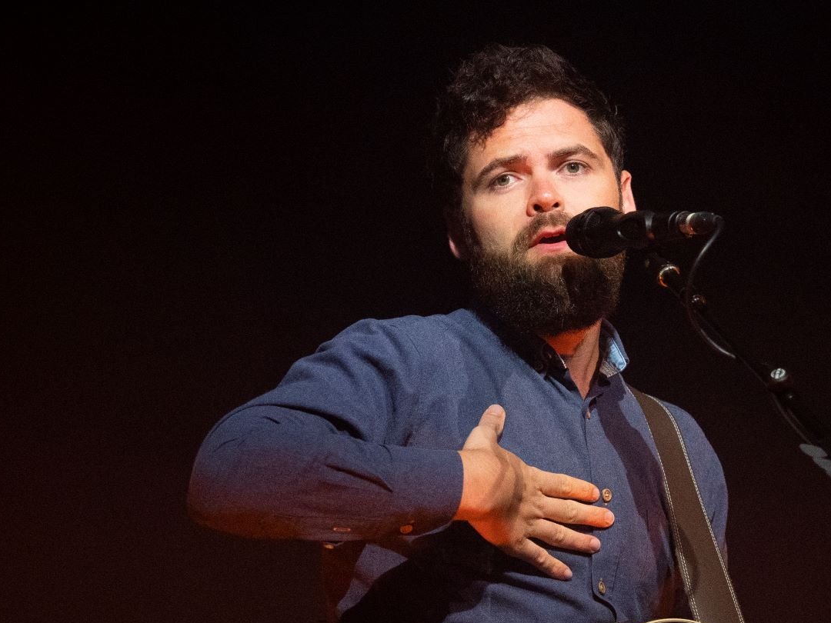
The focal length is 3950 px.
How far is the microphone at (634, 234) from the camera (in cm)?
392.2
